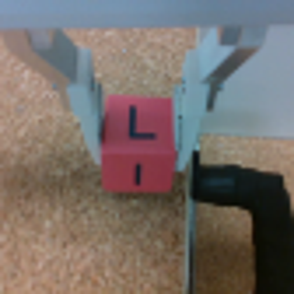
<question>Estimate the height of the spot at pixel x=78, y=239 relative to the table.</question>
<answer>Its height is 0.0 centimetres.</answer>
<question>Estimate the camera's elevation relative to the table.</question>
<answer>The camera is at 17.8 centimetres.</answer>
